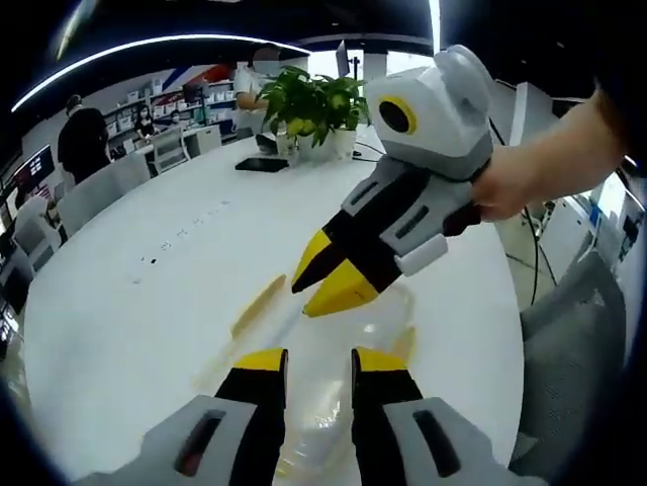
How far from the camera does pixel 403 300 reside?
0.247 m

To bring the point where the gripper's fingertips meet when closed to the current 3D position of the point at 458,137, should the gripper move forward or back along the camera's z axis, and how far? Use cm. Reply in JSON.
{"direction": "back", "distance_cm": 4.4}

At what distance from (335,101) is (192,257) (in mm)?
536

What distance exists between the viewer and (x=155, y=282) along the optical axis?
9.96 inches

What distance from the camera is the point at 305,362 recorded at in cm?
18.8

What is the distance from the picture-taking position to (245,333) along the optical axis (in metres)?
0.210

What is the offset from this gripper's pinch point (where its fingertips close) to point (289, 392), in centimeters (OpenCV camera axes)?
(-2.6, 7.8, 3.9)

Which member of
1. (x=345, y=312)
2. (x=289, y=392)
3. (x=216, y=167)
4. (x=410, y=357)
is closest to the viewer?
(x=289, y=392)

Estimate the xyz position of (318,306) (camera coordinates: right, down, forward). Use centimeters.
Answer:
(-0.1, 3.4, 12.9)

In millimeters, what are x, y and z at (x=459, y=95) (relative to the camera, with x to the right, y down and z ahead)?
(74, -83, 72)

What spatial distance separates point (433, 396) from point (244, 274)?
27.0 centimetres

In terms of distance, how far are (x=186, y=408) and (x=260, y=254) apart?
0.895 feet

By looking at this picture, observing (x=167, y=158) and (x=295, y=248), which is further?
(x=167, y=158)

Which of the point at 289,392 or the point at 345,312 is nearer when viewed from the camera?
the point at 289,392

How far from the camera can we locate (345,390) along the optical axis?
0.166 meters

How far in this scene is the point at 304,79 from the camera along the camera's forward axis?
0.506 m

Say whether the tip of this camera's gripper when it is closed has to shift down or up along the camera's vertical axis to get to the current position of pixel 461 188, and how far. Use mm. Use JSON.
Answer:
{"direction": "up", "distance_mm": 87}

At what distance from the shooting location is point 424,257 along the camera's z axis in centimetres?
10.9

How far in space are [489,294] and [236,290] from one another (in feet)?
1.199

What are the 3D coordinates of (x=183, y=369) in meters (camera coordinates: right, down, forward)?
(-0.145, 0.125, 0.167)

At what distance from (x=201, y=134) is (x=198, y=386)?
327.0 centimetres

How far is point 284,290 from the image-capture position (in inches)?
10.18

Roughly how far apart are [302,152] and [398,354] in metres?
0.635

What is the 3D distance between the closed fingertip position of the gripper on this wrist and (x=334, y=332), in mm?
99

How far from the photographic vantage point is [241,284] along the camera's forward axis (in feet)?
0.862

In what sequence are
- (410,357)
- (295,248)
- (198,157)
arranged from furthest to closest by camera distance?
(198,157), (295,248), (410,357)

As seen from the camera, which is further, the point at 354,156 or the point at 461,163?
the point at 354,156
